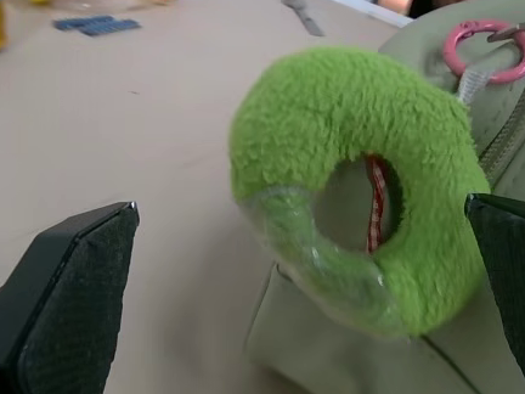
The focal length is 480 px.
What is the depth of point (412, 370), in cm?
14.2
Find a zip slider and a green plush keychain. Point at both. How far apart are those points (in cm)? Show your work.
Zip slider: pixel (524, 27), depth ≈ 13.4 cm
Green plush keychain: pixel (325, 108), depth ≈ 11.6 cm
Offset across the image ≈ 6.5 cm
Depth offset = 13.4 - 11.6 = 1.8 cm
Straight-line distance = √(offset across the image² + depth offset²) = √(6.5² + 1.8²) = 6.7 cm
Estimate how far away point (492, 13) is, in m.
0.143
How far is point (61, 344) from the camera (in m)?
0.066
